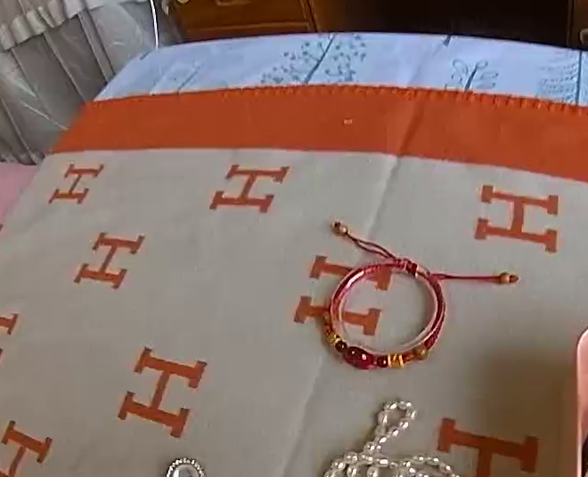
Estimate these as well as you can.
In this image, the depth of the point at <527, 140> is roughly 33 centimeters.
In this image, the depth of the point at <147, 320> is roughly 32 centimeters.
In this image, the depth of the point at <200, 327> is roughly 30 centimeters.
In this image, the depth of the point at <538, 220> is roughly 28 centimeters.
